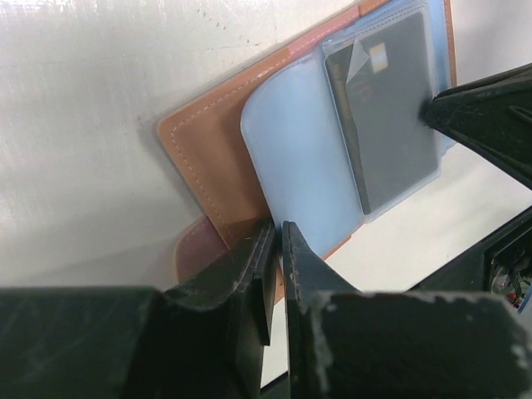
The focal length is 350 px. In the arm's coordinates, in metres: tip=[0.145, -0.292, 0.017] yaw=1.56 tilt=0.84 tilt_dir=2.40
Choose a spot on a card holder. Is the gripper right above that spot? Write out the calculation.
Card holder: at (337, 156)
Where the gripper would land: (266, 218)
Gap right in the image ≈ 0.031 m
Gap up in the image ≈ 0.025 m
Image right, in the arm's axes = (cos(yaw), sin(yaw)) = (cos(1.56), sin(1.56)) = (0.011, 1.000)
Image up, in the arm's axes = (-sin(yaw), cos(yaw)) = (-1.000, 0.011)
Move = gap right × image right + gap up × image up = 0.031 × (0.011, 1.000) + 0.025 × (-1.000, 0.011) = (-0.025, 0.031) m
Goal = tip + move = (0.145, -0.292) + (-0.025, 0.031) = (0.120, -0.261) m
Distance to move = √((-0.025)² + 0.031²) = 0.040 m
Lined up (within 0.02 m)? 0.040 ≥ 0.02, so no
